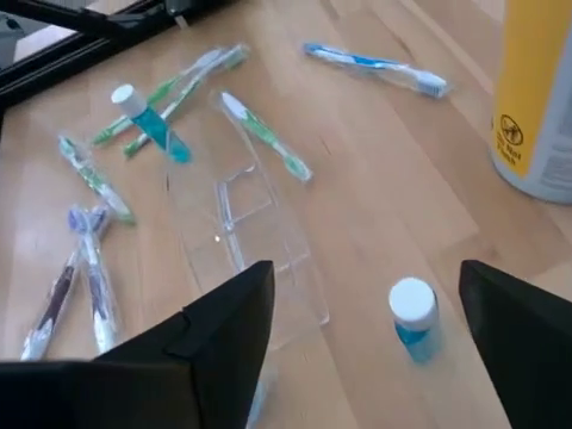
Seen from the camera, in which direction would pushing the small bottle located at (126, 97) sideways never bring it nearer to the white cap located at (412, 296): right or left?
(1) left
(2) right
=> (1)
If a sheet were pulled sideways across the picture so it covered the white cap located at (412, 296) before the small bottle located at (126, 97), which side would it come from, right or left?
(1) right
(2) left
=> (1)
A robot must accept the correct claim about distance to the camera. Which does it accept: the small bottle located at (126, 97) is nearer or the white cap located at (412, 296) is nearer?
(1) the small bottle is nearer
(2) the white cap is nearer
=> (2)
